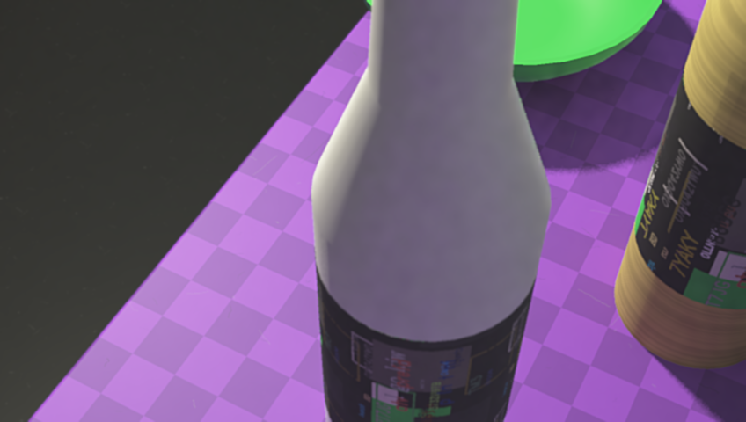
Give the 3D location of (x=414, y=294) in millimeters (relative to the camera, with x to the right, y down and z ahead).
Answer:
(10, 19, 241)

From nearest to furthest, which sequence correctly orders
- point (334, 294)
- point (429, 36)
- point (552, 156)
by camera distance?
point (429, 36)
point (334, 294)
point (552, 156)

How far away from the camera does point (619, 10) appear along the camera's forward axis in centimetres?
49.3

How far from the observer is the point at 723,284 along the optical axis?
0.344 metres

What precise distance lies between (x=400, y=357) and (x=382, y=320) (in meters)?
0.015

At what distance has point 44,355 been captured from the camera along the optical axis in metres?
1.479

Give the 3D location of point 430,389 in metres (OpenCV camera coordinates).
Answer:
(0.015, 0.048, 0.275)

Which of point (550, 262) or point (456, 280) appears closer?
point (456, 280)

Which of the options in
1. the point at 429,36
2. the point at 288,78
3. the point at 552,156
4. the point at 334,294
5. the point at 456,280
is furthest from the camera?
the point at 288,78

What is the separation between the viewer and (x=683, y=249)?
0.342 metres

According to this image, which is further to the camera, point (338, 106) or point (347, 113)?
point (338, 106)

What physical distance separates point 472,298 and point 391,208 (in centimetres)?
3.2

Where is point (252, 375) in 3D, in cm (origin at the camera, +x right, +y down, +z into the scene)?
(-4.5, 6.1, 38.1)

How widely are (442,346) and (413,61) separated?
0.084 meters

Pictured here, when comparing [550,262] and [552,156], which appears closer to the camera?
[550,262]

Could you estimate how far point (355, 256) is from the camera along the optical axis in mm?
242

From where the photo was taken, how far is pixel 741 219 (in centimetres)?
31.8

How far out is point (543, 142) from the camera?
1.500ft

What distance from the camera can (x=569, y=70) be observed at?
447 millimetres

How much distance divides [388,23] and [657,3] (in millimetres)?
290

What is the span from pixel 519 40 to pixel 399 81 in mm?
295

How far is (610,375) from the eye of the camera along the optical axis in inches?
15.05
